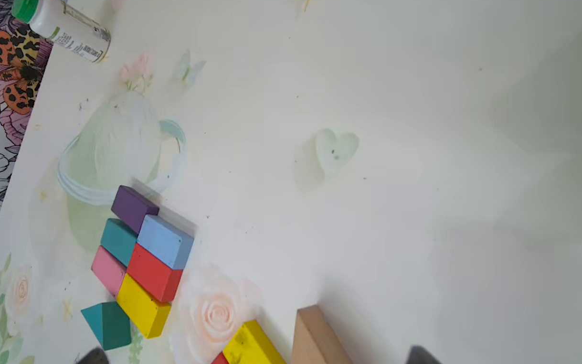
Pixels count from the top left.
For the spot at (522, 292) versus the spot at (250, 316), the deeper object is the spot at (250, 316).
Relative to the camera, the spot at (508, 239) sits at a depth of 7 inches.
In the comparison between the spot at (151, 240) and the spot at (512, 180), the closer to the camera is the spot at (512, 180).
